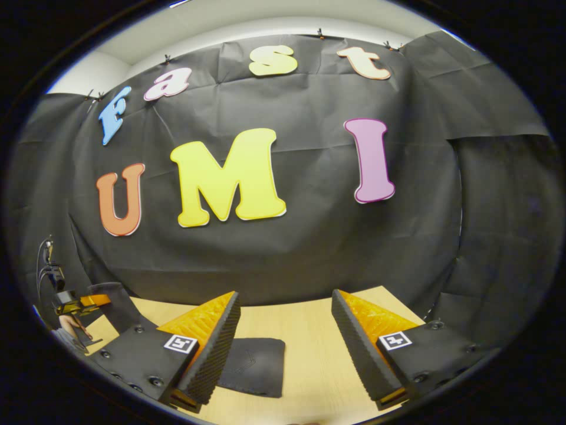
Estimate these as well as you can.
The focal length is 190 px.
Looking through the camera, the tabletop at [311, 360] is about 35.2 cm away.
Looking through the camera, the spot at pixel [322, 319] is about 54.7 cm away.
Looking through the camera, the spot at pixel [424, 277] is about 57.6 cm away.
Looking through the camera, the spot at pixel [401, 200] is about 56.4 cm away.
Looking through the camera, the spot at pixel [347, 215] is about 58.2 cm away.
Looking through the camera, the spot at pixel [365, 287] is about 61.3 cm away.
